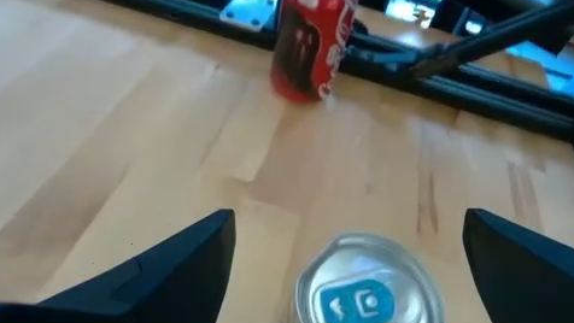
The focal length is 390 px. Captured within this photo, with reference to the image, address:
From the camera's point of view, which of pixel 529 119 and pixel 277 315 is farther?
pixel 529 119

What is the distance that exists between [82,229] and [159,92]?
0.153m

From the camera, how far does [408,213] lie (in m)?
0.326

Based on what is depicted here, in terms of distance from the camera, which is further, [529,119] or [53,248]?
[529,119]

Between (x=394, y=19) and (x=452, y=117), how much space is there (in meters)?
0.202

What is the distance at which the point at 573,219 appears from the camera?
0.352 metres

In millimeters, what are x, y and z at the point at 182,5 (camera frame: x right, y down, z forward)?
(-120, -181, 456)

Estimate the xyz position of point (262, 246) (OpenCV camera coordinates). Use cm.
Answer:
(-1.8, 6.1, 28.5)

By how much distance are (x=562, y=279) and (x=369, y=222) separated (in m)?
0.250

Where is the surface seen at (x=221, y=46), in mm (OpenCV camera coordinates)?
(-73, -129, 441)

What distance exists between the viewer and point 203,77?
0.399 meters

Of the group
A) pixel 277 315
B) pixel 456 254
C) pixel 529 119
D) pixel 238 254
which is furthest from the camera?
pixel 529 119

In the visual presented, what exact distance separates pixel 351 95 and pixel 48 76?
0.959 feet

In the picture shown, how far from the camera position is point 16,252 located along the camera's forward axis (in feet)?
0.843

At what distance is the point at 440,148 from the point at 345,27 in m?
0.156

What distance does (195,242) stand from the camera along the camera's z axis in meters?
0.083

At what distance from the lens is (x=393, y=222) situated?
317 mm

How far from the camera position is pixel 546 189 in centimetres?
37.4

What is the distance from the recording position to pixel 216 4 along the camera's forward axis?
483mm

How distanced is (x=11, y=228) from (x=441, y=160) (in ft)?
1.163

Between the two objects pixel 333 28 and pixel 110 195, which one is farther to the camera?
pixel 333 28

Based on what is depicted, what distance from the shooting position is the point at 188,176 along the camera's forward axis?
0.316 metres

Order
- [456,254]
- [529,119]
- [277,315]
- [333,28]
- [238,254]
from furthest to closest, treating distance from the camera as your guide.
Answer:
[529,119] → [333,28] → [456,254] → [238,254] → [277,315]
